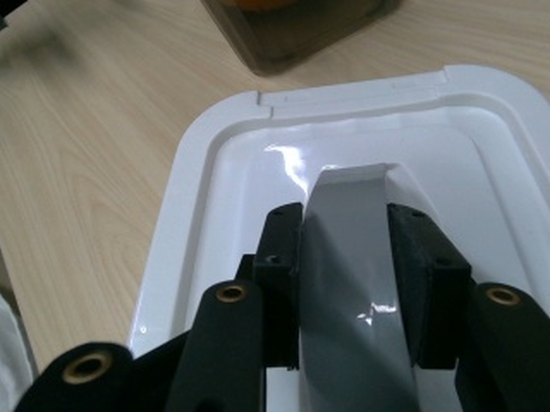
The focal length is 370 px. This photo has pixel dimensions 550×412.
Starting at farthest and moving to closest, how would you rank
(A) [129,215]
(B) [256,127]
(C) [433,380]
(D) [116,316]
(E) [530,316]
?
(A) [129,215]
(D) [116,316]
(B) [256,127]
(C) [433,380]
(E) [530,316]

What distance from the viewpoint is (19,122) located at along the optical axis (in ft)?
1.187

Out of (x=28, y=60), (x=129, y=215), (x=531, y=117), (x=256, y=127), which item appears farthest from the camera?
(x=28, y=60)

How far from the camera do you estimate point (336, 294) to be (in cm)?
8.0

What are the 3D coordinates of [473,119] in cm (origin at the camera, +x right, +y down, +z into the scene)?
(9.1, -4.0, 16.3)

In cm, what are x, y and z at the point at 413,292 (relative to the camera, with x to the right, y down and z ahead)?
(2.9, 1.8, 7.6)

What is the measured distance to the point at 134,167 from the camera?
0.267 metres

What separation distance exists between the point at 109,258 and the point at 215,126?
0.110m

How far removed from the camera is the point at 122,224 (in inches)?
9.54

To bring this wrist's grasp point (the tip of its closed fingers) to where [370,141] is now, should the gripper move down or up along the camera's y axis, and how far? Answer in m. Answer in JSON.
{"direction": "up", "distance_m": 0.038}

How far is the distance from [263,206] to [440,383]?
99mm

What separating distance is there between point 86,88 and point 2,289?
8.24 inches

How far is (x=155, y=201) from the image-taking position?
0.793ft

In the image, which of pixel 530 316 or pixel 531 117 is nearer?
pixel 530 316

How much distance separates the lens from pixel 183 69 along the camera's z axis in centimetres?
30.9

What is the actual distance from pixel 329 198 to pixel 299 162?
0.243 feet

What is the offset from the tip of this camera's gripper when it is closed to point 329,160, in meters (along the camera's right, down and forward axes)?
(0.006, -0.029, 0.056)

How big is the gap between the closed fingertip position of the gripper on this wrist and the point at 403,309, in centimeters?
3.4

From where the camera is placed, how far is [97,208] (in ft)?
0.851

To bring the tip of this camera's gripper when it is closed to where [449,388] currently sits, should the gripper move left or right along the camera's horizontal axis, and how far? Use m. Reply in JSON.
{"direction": "right", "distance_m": 0.025}

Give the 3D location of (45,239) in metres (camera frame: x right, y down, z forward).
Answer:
(-0.153, 0.023, 0.263)

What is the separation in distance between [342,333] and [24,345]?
0.348 m

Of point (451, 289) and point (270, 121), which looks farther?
point (270, 121)

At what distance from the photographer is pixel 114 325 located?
8.09 inches

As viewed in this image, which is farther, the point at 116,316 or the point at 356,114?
the point at 116,316

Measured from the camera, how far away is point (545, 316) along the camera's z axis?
0.060m

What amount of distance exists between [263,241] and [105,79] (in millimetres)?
324
